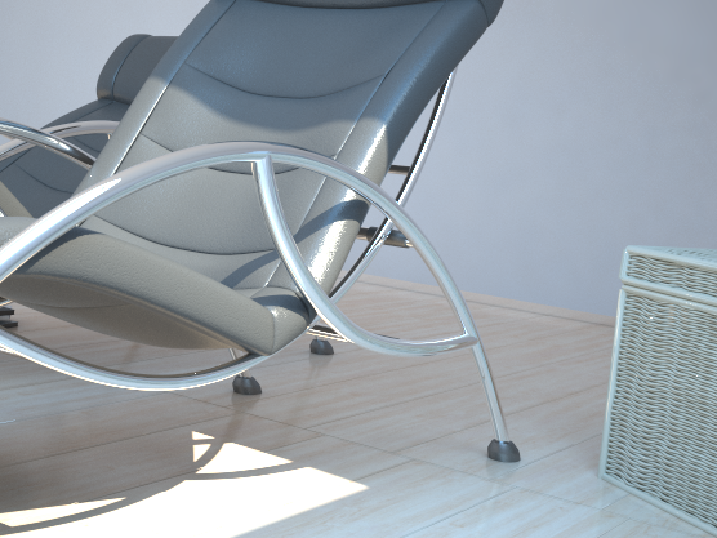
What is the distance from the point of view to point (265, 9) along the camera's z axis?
2546 mm

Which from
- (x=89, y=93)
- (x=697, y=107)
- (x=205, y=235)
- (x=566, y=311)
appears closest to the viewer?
(x=205, y=235)

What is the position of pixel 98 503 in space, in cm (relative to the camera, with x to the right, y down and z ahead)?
(-46, 42, 206)

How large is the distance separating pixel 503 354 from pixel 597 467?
4.28 feet

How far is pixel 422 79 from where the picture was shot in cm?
215

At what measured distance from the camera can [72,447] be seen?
2391 millimetres

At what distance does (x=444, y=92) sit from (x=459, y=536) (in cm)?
85

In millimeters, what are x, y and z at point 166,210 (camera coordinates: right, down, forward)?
(-376, -114, 2267)

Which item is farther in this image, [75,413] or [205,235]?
[75,413]

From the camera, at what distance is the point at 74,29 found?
21.2 feet

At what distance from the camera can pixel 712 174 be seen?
14.4 ft

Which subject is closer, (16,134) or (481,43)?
(16,134)

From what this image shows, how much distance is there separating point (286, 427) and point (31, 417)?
0.57 m

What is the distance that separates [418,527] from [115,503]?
1.79ft

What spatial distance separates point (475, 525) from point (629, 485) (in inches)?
18.0

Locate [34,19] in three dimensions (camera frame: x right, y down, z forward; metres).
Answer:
(-1.87, -1.43, 6.65)

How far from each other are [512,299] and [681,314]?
268 cm

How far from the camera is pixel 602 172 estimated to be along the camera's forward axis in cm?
467

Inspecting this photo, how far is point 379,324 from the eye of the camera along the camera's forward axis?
424cm

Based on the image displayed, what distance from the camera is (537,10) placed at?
4800mm

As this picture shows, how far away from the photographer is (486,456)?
8.45 ft

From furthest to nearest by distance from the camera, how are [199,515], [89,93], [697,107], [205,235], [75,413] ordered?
1. [89,93]
2. [697,107]
3. [75,413]
4. [205,235]
5. [199,515]

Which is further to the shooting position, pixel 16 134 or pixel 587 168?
pixel 587 168
